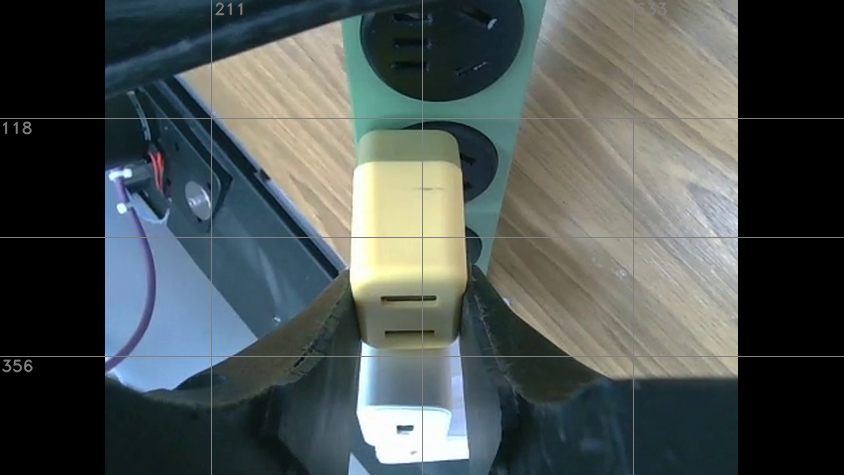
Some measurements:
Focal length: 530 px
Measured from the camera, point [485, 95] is 131 mm away.
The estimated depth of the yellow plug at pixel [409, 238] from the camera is 121 mm.
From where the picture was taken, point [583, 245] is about 221 mm away.
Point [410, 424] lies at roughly 153 mm from the camera.
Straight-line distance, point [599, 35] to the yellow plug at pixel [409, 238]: 115 mm.
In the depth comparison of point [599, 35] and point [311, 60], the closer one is point [599, 35].
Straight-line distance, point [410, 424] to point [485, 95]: 93 mm.
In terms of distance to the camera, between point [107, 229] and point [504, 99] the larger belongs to point [107, 229].
